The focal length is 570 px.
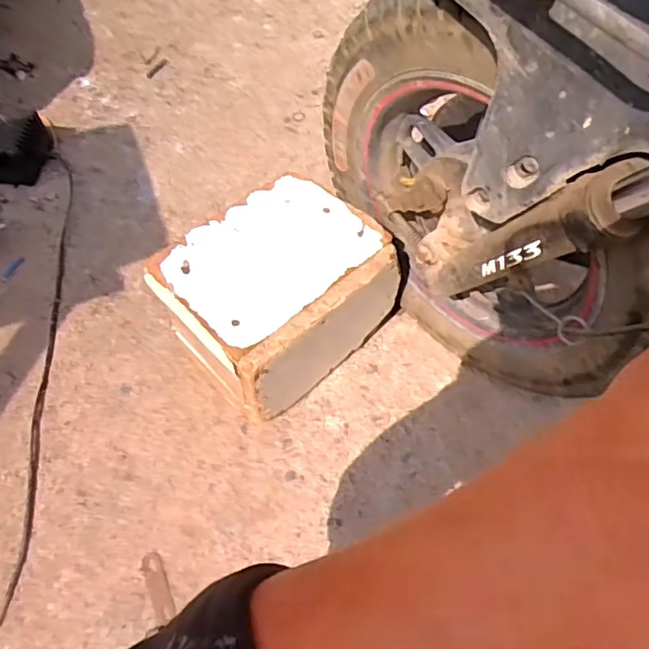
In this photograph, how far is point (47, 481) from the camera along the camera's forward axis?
572 mm

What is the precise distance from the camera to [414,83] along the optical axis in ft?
1.491

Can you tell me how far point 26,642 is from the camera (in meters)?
0.493

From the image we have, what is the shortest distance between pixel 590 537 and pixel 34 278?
71.9 cm

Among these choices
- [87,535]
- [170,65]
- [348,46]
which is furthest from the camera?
[170,65]

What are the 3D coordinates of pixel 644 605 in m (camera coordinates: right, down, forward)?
(0.058, 0.051, 0.104)

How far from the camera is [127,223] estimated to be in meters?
0.744

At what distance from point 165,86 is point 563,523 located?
0.942 m

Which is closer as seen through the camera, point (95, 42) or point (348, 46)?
point (348, 46)

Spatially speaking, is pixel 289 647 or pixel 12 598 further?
pixel 12 598

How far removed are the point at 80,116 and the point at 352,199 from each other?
49.1 cm

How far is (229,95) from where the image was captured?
0.887 m

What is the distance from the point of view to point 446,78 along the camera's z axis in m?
0.418

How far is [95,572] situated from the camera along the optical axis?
51.5 centimetres

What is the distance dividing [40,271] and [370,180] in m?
0.420

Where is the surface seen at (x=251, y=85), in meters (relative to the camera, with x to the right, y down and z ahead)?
(-0.115, -0.375, 0.896)

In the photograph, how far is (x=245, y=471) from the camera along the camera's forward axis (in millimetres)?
582

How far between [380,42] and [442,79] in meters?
0.061

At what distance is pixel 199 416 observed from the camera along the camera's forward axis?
612mm

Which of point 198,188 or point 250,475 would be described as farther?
point 198,188

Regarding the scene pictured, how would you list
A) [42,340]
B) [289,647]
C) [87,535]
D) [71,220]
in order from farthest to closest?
[71,220]
[42,340]
[87,535]
[289,647]

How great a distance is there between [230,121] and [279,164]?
121mm

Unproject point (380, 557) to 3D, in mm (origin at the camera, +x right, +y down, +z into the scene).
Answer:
(13, 53, 130)
